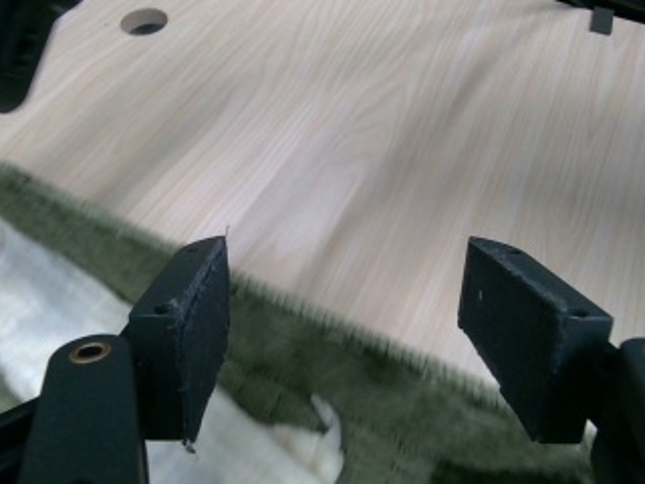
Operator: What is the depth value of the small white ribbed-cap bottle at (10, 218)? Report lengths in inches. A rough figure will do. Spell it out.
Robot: small white ribbed-cap bottle not visible
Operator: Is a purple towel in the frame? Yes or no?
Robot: no
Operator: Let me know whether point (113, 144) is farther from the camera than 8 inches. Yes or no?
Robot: yes
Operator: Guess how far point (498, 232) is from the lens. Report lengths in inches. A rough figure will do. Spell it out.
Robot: thirteen inches
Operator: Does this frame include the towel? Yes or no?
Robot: yes
